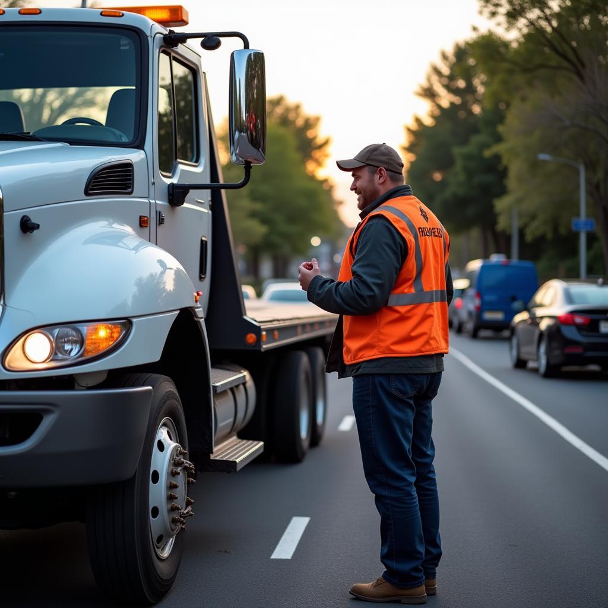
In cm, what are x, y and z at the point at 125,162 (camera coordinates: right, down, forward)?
(-89, -70, 525)

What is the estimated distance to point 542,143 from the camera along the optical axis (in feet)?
132

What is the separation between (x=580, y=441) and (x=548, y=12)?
95.7 ft

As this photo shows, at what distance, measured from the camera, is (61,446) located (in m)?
4.01

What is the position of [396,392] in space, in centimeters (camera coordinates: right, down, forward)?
(42, 40, 477)

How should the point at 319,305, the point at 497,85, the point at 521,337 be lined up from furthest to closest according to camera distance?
the point at 497,85
the point at 521,337
the point at 319,305

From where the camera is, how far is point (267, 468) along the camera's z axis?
863 centimetres

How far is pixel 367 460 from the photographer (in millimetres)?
4852

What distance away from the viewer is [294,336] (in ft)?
27.6

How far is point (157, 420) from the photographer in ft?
15.1

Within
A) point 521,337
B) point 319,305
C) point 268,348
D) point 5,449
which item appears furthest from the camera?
point 521,337

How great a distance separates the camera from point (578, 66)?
36531 mm

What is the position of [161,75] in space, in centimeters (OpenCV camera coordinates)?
(-79, -128, 586)

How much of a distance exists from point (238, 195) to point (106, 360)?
2173 inches

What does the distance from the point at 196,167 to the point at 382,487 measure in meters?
2.51

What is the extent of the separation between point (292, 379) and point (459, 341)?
2176cm

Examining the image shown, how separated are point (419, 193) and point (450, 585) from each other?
70.6m

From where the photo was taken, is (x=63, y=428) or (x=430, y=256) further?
(x=430, y=256)

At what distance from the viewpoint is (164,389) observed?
15.4ft

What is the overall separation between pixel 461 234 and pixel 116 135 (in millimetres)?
72593

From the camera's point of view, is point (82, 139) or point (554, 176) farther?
point (554, 176)

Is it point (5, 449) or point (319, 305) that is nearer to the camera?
point (5, 449)

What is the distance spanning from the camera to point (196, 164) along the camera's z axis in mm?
6445
